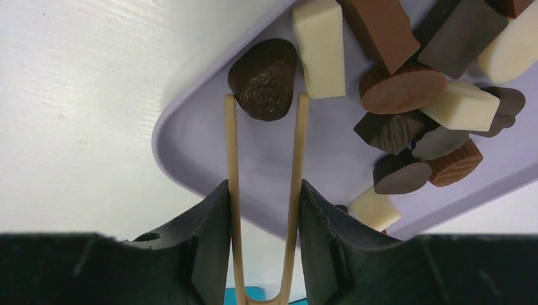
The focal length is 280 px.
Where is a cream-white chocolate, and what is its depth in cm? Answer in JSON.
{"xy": [318, 25], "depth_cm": 9.6}
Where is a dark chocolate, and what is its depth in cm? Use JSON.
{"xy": [462, 25], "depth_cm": 10.5}
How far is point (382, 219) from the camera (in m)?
0.184
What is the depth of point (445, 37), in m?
0.107
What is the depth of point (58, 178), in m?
0.151
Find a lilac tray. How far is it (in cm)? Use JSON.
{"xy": [187, 141], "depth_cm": 14.4}
